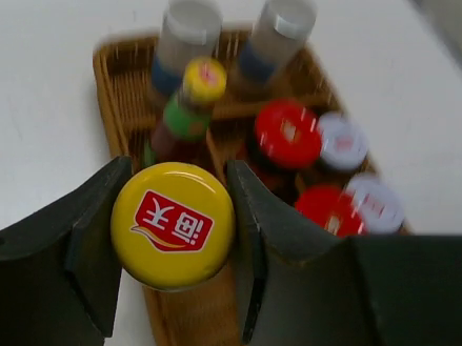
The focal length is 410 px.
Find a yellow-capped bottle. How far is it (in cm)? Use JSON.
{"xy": [173, 218], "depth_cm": 10.7}
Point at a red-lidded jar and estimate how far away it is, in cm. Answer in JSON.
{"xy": [324, 204], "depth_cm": 35.2}
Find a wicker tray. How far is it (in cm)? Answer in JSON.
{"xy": [194, 323], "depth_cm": 40.2}
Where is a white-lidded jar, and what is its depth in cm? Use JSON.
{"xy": [192, 20], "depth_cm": 41.5}
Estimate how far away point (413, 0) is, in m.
0.89
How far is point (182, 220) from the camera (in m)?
0.11
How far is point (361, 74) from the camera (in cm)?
66.6
